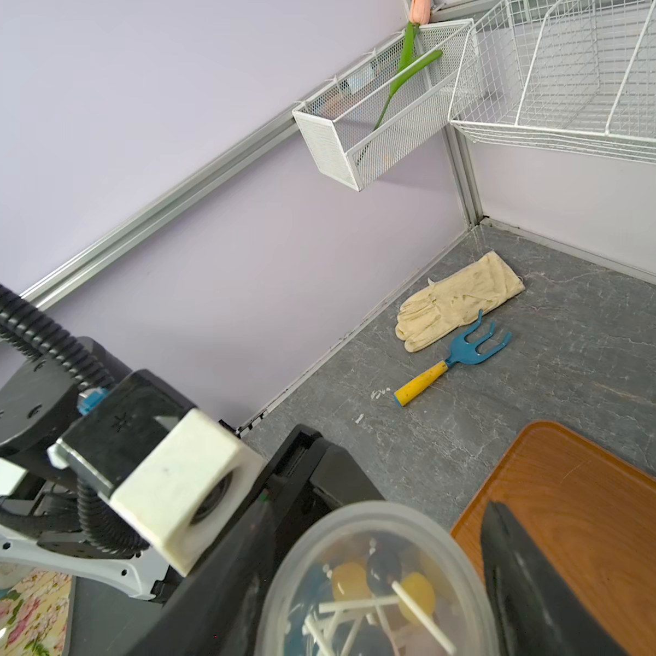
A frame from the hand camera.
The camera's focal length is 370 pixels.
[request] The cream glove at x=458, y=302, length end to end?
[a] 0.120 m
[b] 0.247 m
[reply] b
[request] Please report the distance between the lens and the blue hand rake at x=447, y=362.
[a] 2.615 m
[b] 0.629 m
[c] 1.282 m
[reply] b
